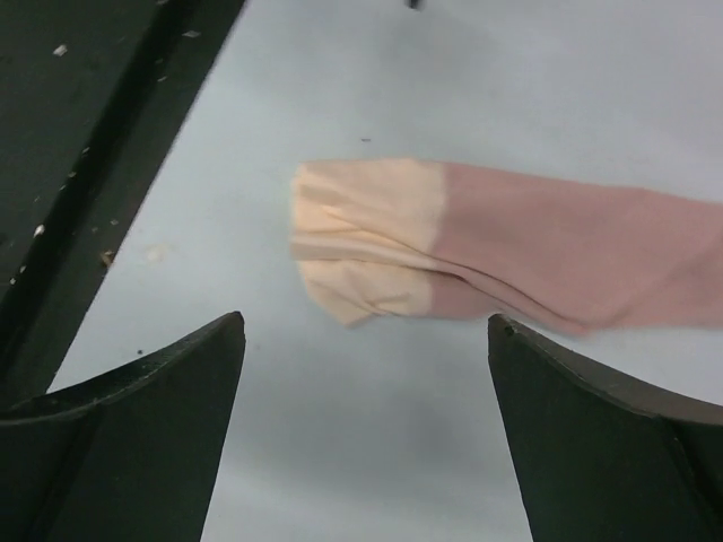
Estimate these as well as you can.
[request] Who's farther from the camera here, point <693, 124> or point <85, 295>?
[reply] point <693, 124>
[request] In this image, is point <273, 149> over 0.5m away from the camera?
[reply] nope
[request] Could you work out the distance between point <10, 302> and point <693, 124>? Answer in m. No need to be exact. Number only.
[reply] 0.41
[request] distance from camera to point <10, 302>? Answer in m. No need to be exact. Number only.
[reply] 0.22
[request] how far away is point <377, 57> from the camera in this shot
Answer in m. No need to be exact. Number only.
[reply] 0.25
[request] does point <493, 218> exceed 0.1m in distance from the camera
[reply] yep
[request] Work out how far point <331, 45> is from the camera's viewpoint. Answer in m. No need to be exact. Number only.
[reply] 0.25
